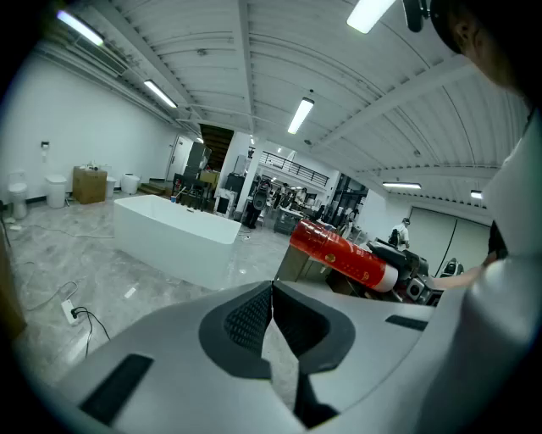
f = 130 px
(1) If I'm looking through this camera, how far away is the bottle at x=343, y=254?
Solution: It's 18.3 cm away.
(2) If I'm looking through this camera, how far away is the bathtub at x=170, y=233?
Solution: It's 97.5 cm away.
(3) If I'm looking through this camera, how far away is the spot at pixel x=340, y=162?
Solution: It's 368.2 cm away.
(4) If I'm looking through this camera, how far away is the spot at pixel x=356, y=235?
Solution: It's 474.1 cm away.
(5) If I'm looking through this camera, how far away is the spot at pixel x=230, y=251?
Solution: It's 113.1 cm away.
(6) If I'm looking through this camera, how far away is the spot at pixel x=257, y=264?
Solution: It's 192.1 cm away.
